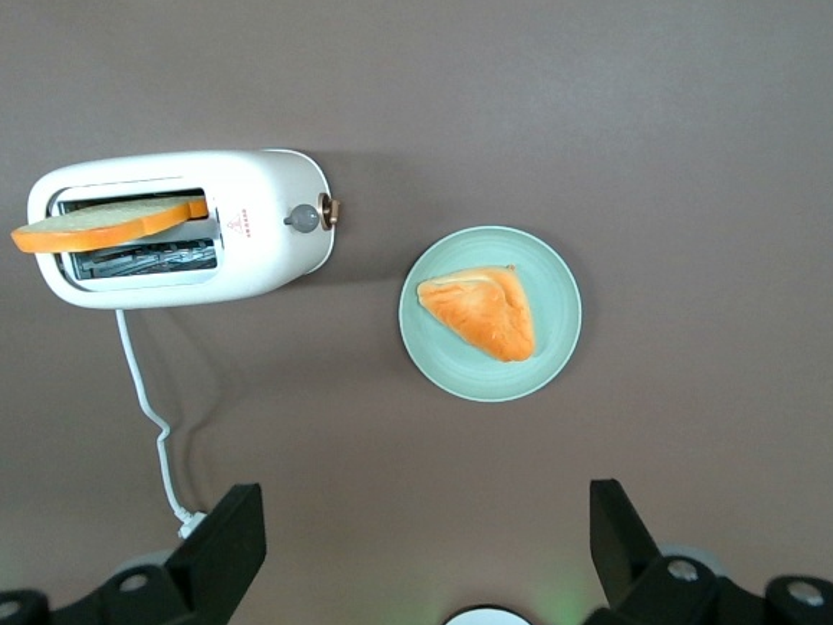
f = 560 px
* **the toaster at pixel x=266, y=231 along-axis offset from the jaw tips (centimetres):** 31
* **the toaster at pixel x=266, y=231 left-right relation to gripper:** left
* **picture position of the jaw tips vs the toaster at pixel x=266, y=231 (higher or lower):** lower
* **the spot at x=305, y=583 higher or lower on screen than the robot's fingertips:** lower
